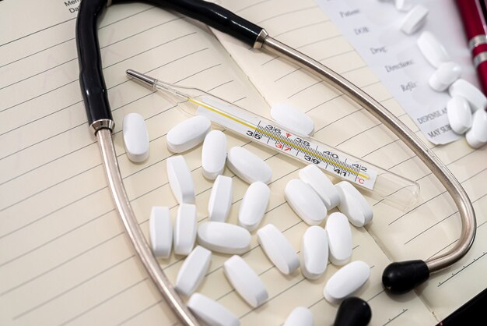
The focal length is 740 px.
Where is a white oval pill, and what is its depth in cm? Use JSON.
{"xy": [338, 239], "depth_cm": 26.0}
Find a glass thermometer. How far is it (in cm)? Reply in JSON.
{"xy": [290, 142], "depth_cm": 27.8}
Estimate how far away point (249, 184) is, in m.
0.269
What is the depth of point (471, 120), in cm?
30.1
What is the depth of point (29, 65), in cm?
27.9
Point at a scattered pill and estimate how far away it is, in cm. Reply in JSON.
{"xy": [245, 281], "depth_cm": 24.4}
